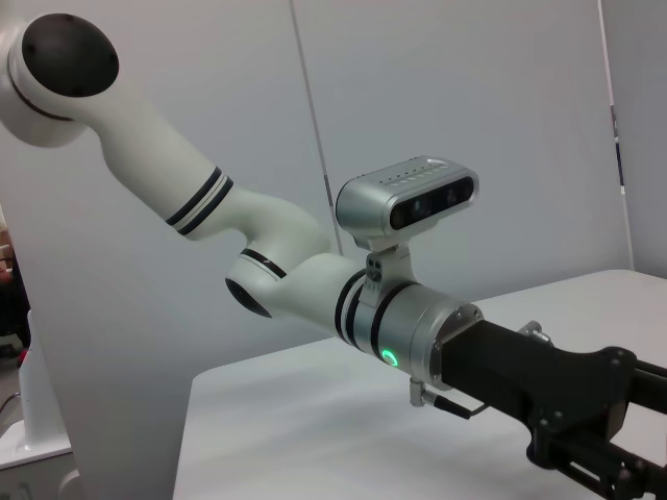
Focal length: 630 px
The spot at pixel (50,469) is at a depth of 1752 millimeters.
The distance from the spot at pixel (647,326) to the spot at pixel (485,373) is 384 millimeters.
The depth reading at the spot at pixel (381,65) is 838 millimeters.
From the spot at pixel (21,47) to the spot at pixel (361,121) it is 451 millimeters.
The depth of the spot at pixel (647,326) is 701 millimeters.
